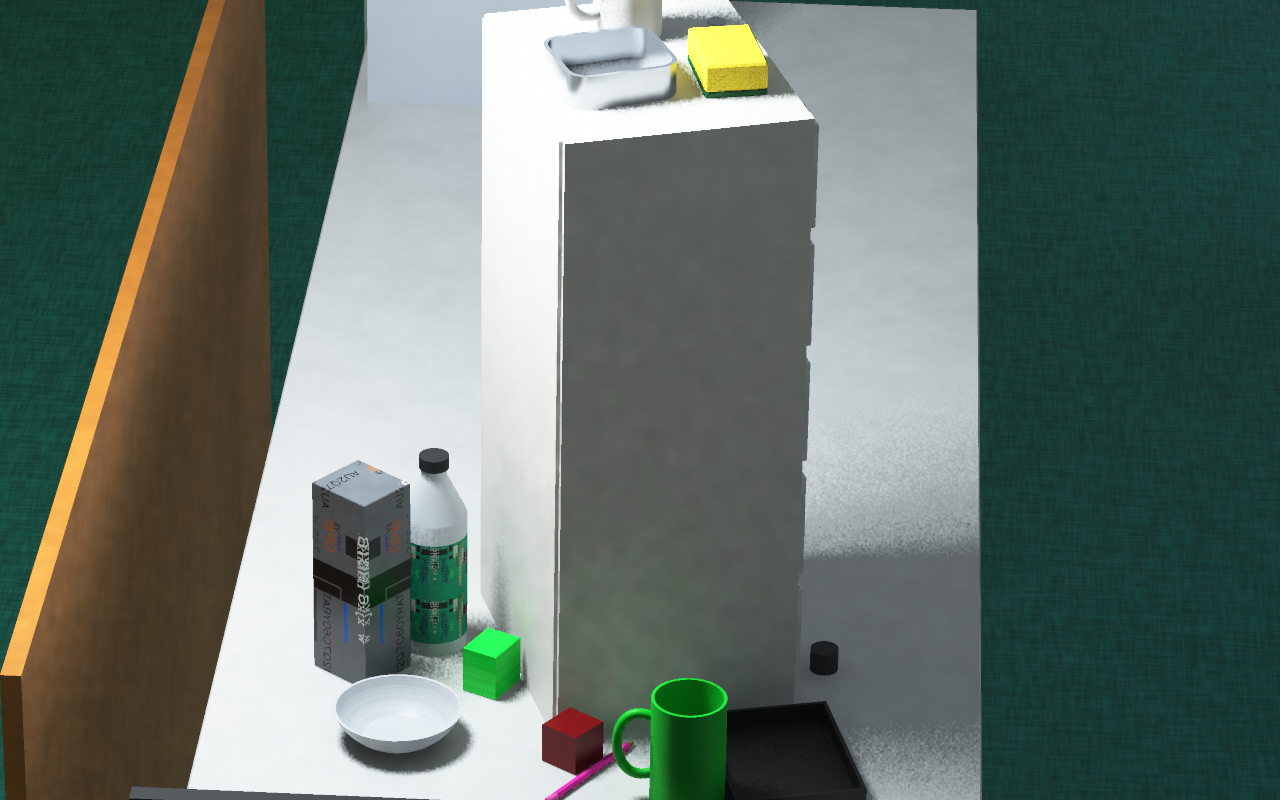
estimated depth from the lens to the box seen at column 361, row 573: 17 ft
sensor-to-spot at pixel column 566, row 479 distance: 17 ft
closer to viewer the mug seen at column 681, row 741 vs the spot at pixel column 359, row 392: the mug seen at column 681, row 741
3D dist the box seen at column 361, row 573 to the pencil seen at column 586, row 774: 1 ft
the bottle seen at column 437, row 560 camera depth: 18 ft
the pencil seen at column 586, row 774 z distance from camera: 17 ft
